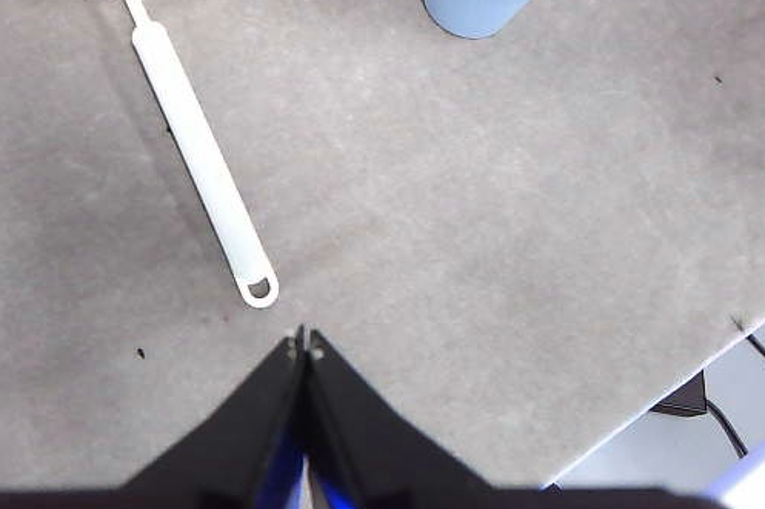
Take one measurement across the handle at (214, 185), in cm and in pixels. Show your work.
Physical size ≈ 16.8 cm
Opposite edges: (142, 20), (267, 305)
Size in the image = √((267 - 142)² + (305 - 20)²) = 311 px
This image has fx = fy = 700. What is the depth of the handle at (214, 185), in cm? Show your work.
Distance from the camera = focal length × physical size / size in the image = 700 × 16.8 / 311 = 37.8 cm
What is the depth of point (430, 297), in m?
0.365
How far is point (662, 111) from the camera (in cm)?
43.3
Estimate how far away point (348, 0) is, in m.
0.432
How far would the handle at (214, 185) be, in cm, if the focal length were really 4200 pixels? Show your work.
Distance from the camera = focal length × physical size / size in the image = 4200 × 16.8 / 311 = 226.9 cm
